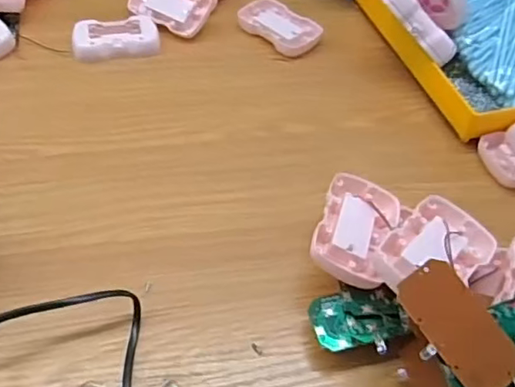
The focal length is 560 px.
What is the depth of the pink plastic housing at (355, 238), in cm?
39.5
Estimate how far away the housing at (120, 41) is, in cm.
56.8
